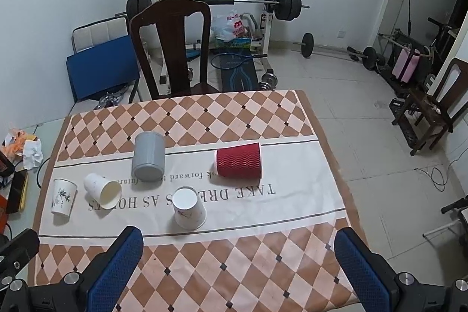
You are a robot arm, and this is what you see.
Q1. Pushing the white paper cup at 64,189 in a straight line until it touches the red paper cup at 236,162: which way does the white paper cup at 64,189 travel in the camera's view, left or right?
A1. right

Q2. After turning the image a quarter turn clockwise, would the red paper cup at 236,162 sit above or below the white paper cup at 64,189?
A2. below

